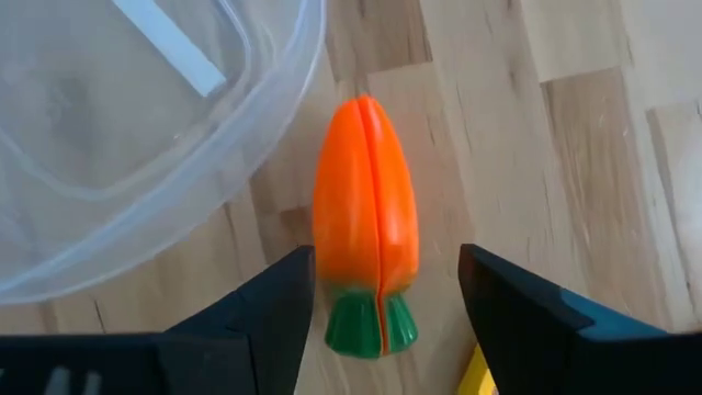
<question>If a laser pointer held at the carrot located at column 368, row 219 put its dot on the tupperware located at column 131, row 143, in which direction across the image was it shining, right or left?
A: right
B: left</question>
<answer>B: left</answer>
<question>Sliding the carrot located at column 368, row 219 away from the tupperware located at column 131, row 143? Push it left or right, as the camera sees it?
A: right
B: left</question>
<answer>A: right</answer>
